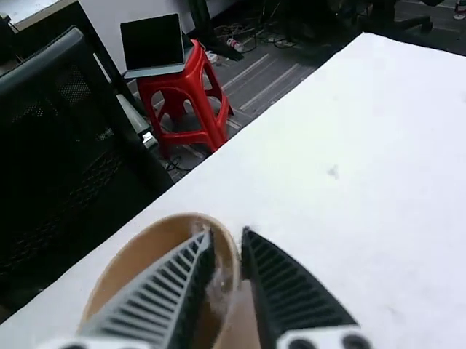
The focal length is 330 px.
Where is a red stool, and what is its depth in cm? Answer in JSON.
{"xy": [182, 86], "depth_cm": 104.6}
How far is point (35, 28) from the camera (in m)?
0.98
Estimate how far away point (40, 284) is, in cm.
62.2
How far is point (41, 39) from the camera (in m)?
1.01
